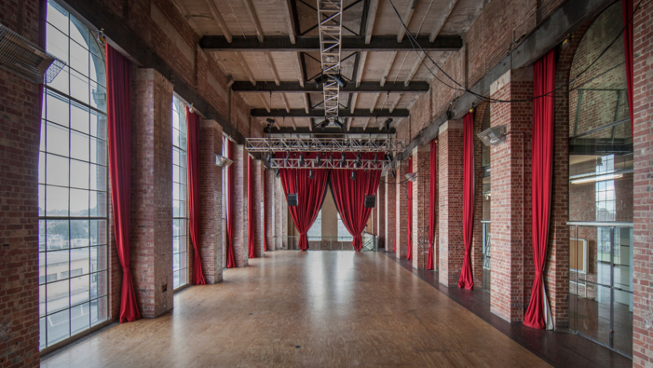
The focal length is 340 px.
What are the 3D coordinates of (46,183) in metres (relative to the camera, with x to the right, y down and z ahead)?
(-3.34, -0.01, 4.12)

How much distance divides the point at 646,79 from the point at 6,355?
6.32 meters

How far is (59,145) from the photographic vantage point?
4.35 meters

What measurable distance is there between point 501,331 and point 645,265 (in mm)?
2582

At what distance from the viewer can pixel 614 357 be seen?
413 cm

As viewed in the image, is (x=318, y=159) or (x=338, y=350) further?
(x=318, y=159)

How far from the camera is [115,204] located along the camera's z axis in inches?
204

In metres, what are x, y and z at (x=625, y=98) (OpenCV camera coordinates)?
(4.12, -1.18, 4.65)

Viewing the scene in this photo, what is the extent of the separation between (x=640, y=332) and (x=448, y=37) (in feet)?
21.1

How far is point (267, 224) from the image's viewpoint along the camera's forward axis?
16638 millimetres

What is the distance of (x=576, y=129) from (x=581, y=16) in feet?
6.04

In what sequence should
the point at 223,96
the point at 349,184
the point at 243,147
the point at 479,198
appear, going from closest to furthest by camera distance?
1. the point at 479,198
2. the point at 223,96
3. the point at 243,147
4. the point at 349,184

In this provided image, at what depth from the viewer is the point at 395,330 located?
5.24m

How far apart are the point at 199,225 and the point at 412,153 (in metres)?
7.56

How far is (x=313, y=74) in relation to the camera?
996cm

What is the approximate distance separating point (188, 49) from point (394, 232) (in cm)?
1150

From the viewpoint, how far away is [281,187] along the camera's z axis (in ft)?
60.2

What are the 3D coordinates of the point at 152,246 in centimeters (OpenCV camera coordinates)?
(-281, 101, 555)

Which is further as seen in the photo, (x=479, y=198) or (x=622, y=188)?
(x=479, y=198)

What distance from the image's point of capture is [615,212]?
4680mm

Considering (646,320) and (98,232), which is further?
(98,232)

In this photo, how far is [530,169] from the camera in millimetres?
5428

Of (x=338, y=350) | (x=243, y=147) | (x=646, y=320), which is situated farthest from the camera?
(x=243, y=147)
